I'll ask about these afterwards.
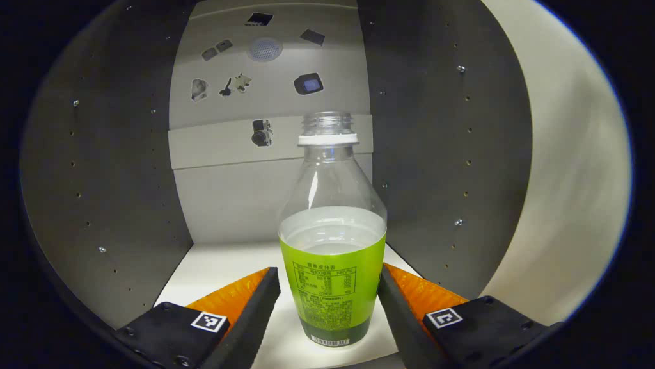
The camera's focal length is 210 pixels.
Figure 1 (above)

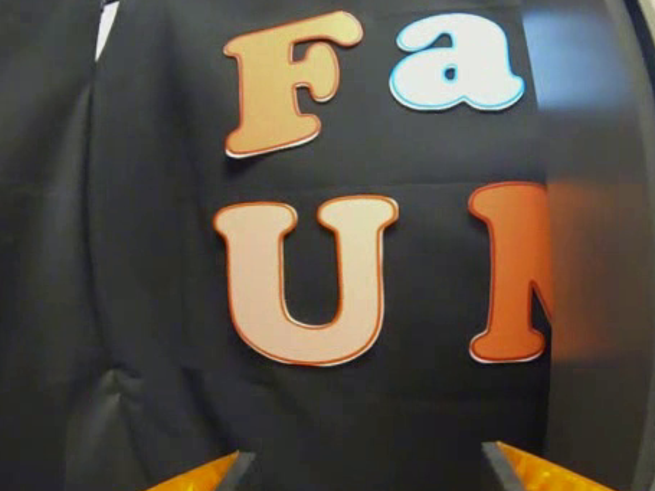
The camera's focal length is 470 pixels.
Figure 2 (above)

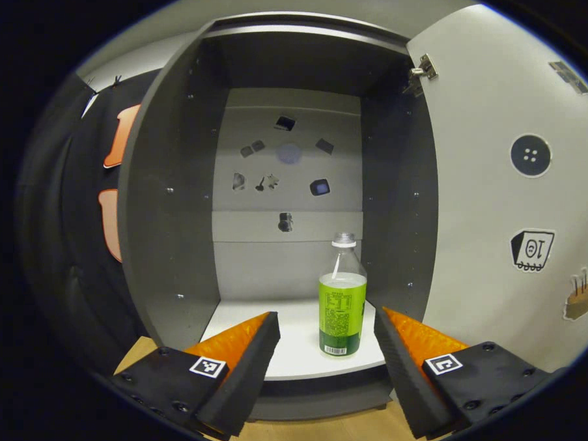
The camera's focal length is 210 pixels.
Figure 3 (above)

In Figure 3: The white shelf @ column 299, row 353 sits 9.9 inches from the camera.
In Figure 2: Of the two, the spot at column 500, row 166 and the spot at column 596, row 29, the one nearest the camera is the spot at column 596, row 29.
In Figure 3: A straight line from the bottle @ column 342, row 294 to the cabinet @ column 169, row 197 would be 10.2 inches long.
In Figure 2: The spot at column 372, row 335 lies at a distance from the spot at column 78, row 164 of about 25.8 inches.
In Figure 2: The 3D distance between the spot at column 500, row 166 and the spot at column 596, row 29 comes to 16.1 inches.
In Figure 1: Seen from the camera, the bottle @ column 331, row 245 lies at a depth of 3.6 inches.
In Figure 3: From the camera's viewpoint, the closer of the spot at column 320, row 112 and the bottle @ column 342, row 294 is the bottle @ column 342, row 294.
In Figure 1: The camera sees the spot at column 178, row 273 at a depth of 8.5 inches.
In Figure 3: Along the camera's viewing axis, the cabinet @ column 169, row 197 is 9.5 inches out.
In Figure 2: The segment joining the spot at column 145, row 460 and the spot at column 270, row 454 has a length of 10.6 inches.
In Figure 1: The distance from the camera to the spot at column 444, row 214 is 7.3 inches.
